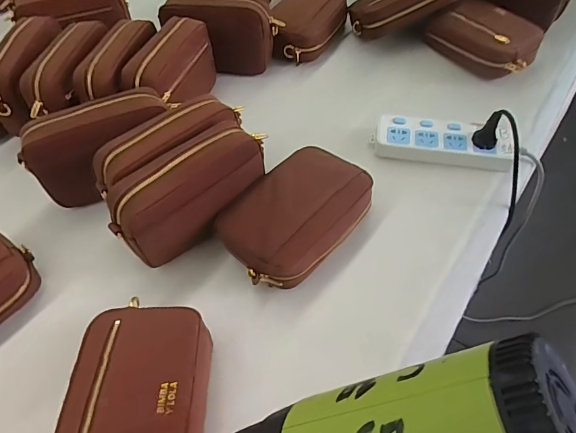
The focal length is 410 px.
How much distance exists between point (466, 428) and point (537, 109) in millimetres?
619

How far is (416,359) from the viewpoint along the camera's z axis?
444mm

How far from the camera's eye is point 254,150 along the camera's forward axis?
50.4 centimetres

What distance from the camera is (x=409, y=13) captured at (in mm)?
726

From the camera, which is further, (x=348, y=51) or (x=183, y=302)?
(x=348, y=51)

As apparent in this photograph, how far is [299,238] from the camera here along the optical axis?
480 mm

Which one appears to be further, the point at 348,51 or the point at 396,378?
the point at 348,51

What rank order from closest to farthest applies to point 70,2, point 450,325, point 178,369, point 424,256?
point 178,369, point 450,325, point 424,256, point 70,2

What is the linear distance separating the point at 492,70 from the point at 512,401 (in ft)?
2.11

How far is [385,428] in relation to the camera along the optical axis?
0.20m

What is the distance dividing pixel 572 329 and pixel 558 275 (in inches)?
6.40

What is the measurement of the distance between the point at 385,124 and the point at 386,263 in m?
0.22

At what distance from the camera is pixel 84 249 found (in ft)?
1.83

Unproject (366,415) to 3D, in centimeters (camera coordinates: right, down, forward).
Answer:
(4.0, 10.1, 21.1)

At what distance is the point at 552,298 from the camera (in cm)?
112.5

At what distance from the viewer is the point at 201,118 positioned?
515 millimetres

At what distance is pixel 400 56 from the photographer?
754 millimetres

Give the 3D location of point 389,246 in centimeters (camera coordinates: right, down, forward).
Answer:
(13.3, 3.9, 53.5)

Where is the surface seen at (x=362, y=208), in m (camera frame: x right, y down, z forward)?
(0.095, -0.011, 0.522)

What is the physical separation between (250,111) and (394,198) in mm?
278

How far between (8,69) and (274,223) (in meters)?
0.46

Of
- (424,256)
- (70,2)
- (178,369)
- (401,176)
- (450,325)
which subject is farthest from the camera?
(70,2)

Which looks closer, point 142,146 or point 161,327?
point 161,327
